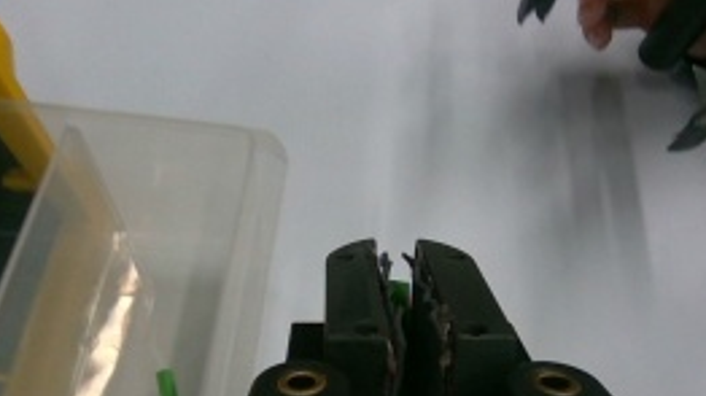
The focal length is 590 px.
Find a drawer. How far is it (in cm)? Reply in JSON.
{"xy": [214, 219], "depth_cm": 26.3}
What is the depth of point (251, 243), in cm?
18.7
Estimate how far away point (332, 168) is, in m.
0.33
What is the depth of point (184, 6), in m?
0.38
